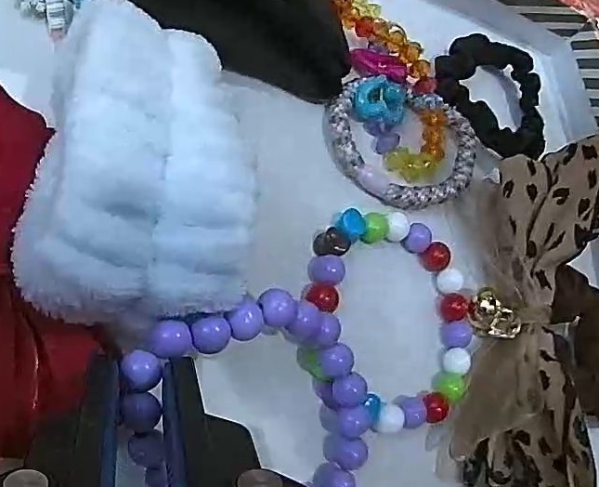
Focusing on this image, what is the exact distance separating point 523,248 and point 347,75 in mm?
89

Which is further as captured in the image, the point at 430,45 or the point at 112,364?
the point at 430,45

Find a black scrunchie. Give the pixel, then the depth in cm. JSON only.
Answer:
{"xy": [492, 88], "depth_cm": 25.1}

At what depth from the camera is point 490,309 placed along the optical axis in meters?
0.188

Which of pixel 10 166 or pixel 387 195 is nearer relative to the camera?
pixel 10 166

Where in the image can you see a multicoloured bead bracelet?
[422,265]

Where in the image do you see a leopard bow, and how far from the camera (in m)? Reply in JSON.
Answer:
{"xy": [542, 282], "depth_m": 0.190}

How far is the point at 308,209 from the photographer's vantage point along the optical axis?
17.9cm

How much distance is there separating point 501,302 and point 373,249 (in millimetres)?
51

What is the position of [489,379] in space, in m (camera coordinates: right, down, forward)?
(0.064, 0.043, 0.177)

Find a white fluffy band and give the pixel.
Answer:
(143, 189)

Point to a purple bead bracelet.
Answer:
(236, 325)

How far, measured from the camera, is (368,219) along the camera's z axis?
0.181 m

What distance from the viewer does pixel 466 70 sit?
228mm

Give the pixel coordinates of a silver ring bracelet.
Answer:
(439, 189)

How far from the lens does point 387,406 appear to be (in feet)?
0.535

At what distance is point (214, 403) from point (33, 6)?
134 millimetres

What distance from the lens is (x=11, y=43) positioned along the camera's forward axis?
0.153 meters

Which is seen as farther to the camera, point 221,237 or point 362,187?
point 362,187

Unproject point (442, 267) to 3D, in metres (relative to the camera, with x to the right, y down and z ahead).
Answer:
(0.049, 0.008, 0.191)

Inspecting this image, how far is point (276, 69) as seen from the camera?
18.3 cm

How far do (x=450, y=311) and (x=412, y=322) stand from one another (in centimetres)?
1.4

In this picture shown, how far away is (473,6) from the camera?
257 mm
